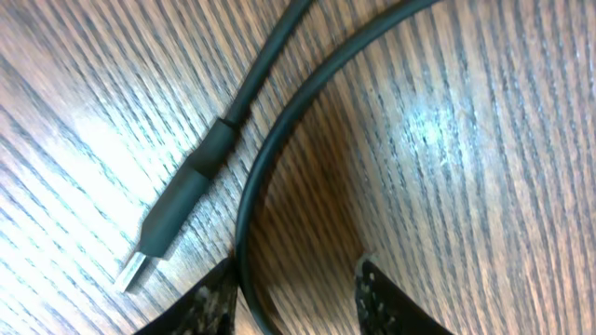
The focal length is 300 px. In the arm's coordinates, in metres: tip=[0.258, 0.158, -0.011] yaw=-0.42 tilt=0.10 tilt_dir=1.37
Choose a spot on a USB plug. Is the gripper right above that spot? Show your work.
USB plug: pixel (172, 216)
Where the gripper would land: (296, 270)
Offset right in the picture: about -0.036 m
Offset up in the picture: about 0.021 m
Picture right, in the arm's axes = (cos(yaw), sin(yaw)) = (cos(-0.42), sin(-0.42)) = (0.913, -0.408)
Picture up, in the arm's axes = (-sin(yaw), cos(yaw)) = (0.408, 0.913)
Move = offset right * picture right + offset up * picture up = -0.036 * (0.913, -0.408) + 0.021 * (0.408, 0.913) = (-0.024, 0.034) m
Target = tip + move = (0.258, 0.158) + (-0.024, 0.034) = (0.234, 0.192) m
Length of the move = sqrt((-0.024)^2 + 0.034^2) = 0.042 m
Lined up (within 0.02 m)? 0.042 >= 0.02, so no
